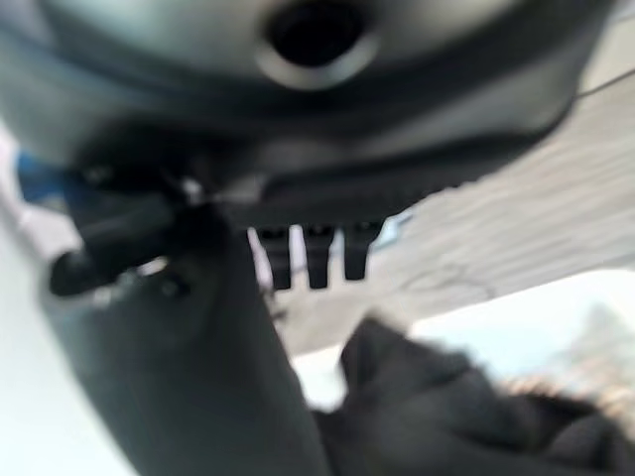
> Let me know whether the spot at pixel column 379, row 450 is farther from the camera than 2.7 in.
Yes
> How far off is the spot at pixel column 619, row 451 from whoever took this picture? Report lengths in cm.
12 cm
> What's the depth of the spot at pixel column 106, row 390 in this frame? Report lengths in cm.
7 cm
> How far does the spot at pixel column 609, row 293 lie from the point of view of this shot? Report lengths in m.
0.16 m
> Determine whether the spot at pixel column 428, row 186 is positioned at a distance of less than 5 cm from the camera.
No
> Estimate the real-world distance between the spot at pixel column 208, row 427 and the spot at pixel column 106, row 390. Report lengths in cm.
3 cm
